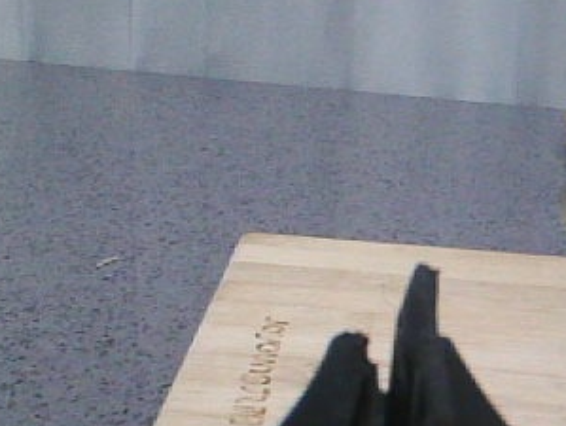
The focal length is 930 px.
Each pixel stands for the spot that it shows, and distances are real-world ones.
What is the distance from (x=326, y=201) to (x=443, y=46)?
12.06 inches

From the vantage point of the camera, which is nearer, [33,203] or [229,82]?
[33,203]

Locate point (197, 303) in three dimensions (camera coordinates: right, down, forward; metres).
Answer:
(-0.034, 0.037, 0.388)

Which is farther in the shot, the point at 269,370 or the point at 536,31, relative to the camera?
the point at 536,31

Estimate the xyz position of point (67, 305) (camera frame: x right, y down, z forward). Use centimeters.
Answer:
(-8.4, 3.6, 38.3)

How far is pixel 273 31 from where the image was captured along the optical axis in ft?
2.551

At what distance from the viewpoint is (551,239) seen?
473 millimetres

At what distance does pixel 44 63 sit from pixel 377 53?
0.918 ft

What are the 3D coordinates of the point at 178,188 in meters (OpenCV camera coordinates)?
(-0.057, -0.014, 0.528)

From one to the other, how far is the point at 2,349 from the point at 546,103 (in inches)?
21.74

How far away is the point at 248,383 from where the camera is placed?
29.9cm

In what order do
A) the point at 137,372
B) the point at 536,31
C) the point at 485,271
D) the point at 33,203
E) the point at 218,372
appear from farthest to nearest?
1. the point at 536,31
2. the point at 33,203
3. the point at 485,271
4. the point at 137,372
5. the point at 218,372

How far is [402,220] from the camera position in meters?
0.492

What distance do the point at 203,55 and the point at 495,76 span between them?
0.809ft

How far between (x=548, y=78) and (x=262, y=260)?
1.510 ft

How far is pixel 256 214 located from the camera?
0.490m

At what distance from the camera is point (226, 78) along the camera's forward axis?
796 mm

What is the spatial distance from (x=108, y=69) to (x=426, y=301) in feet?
2.326

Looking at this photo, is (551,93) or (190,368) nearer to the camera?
(190,368)

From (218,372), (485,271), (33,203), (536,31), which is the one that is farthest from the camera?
(536,31)

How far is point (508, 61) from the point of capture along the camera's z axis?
2.509 feet

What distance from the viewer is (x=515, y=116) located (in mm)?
731

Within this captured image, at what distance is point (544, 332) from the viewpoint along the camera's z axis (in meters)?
0.338
